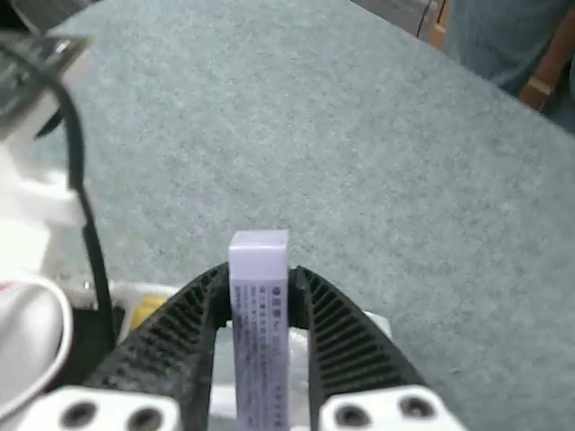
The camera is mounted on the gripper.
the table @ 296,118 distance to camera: 43.2 cm
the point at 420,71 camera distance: 44.8 cm
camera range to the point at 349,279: 35.8 cm
